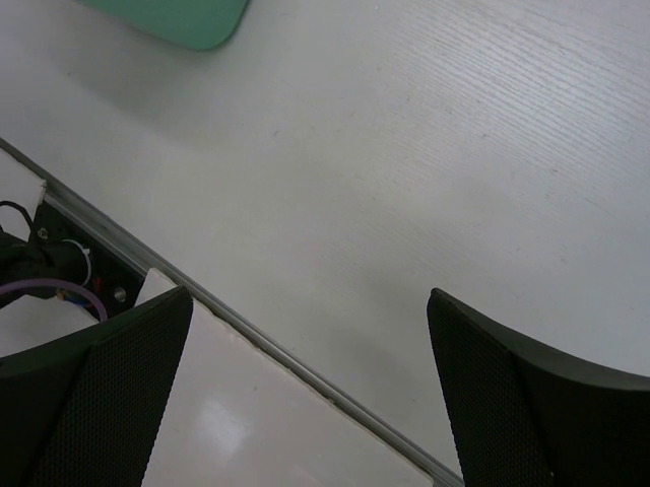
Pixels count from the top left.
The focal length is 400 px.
Q1. What depth does the camera see the spot at pixel x=372, y=55 at?
A1. 0.371 m from the camera.

Q2. What depth does the camera see the spot at pixel x=15, y=393 at?
A2. 0.066 m from the camera.

Q3. What depth does the camera see the spot at pixel x=88, y=126 at?
A3. 0.501 m from the camera.

Q4. What depth does the camera see the spot at pixel x=236, y=193 at?
A4. 0.443 m from the camera.

Q5. What depth does the camera see the spot at pixel x=155, y=162 at?
A5. 0.475 m from the camera.

